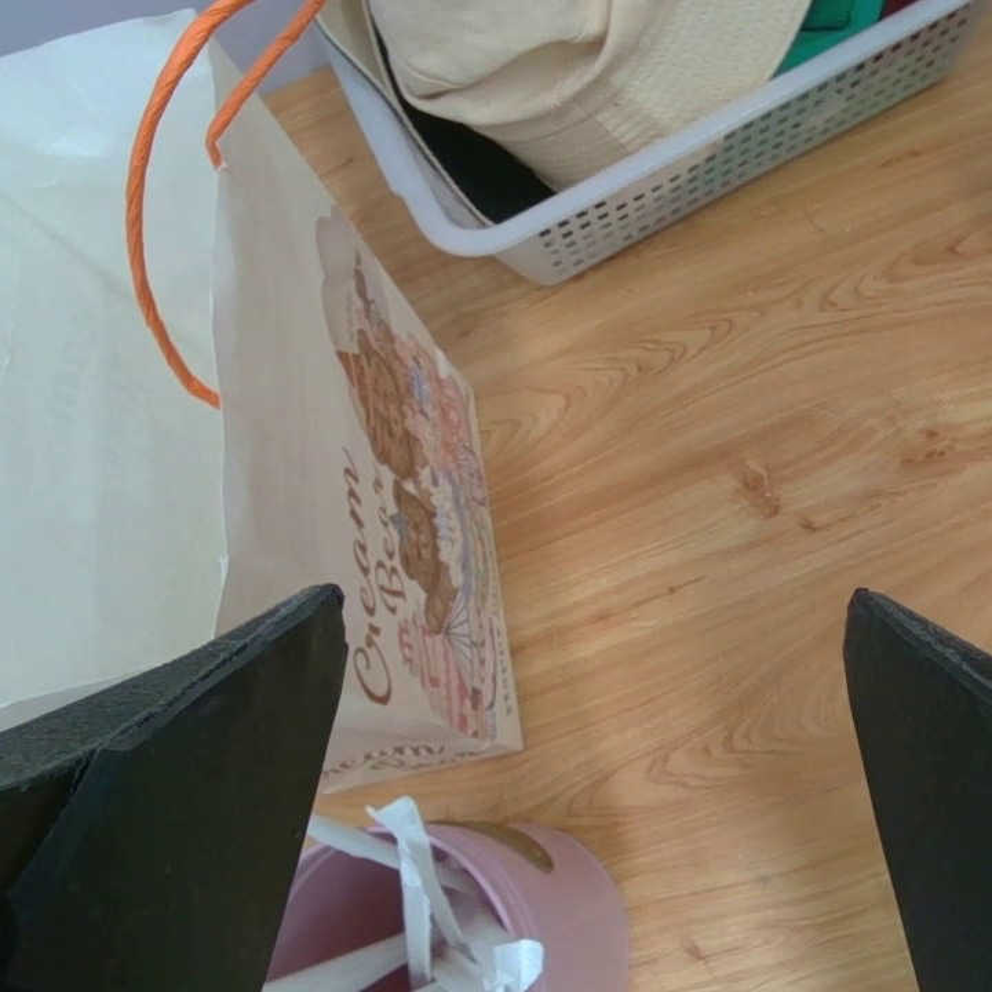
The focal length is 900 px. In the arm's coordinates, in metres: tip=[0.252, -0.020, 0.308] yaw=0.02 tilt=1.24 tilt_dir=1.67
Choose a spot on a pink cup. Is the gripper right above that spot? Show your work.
Pink cup: pixel (550, 890)
Going straight down, the gripper lands at: (744, 764)
Offset right in the picture ≈ -0.067 m
Offset up in the picture ≈ -0.053 m
Picture right, in the arm's axes = (cos(yaw), sin(yaw)) = (cos(0.02), sin(0.02)) = (1.000, 0.020)
Picture up, in the arm's axes = (-sin(yaw), cos(yaw)) = (-0.020, 1.000)
Move = offset right * picture right + offset up * picture up = -0.067 * (1.000, 0.020) + (-0.053) * (-0.020, 1.000) = (-0.066, -0.054) m
New position = tip + move = (0.252, -0.020) + (-0.066, -0.054) = (0.186, -0.074) m
Length of the move = sqrt((-0.066)^2 + (-0.054)^2) = 0.085 m
Lined up (within 0.02 m)? 0.085 >= 0.02, so no
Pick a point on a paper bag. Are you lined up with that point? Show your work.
Paper bag: pixel (97, 518)
Going straight down, the gripper lands at: (744, 764)
Offset right in the picture ≈ -0.226 m
Offset up in the picture ≈ 0.079 m
Picture right, in the arm's axes = (cos(yaw), sin(yaw)) = (cos(0.02), sin(0.02)) = (1.000, 0.020)
Picture up, in the arm's axes = (-sin(yaw), cos(yaw)) = (-0.020, 1.000)
Move = offset right * picture right + offset up * picture up = -0.226 * (1.000, 0.020) + 0.079 * (-0.020, 1.000) = (-0.228, 0.074) m
New position = tip + move = (0.252, -0.020) + (-0.228, 0.074) = (0.024, 0.054) m
Length of the move = sqrt((-0.228)^2 + 0.074^2) = 0.240 m
Lined up (within 0.02 m)? 0.240 >= 0.02, so no
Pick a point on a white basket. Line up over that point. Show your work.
White basket: pixel (893, 59)
Going straight down, the gripper lands at: (744, 764)
Offset right in the picture ≈ 0.099 m
Offset up in the picture ≈ 0.338 m
Picture right, in the arm's axes = (cos(yaw), sin(yaw)) = (cos(0.02), sin(0.02)) = (1.000, 0.020)
Picture up, in the arm's axes = (-sin(yaw), cos(yaw)) = (-0.020, 1.000)
Move = offset right * picture right + offset up * picture up = 0.099 * (1.000, 0.020) + 0.338 * (-0.020, 1.000) = (0.092, 0.340) m
New position = tip + move = (0.252, -0.020) + (0.092, 0.340) = (0.344, 0.320) m
Length of the move = sqrt(0.092^2 + 0.340^2) = 0.352 m
Lined up before the move (within 0.02 m)? 0.352 >= 0.02, so no
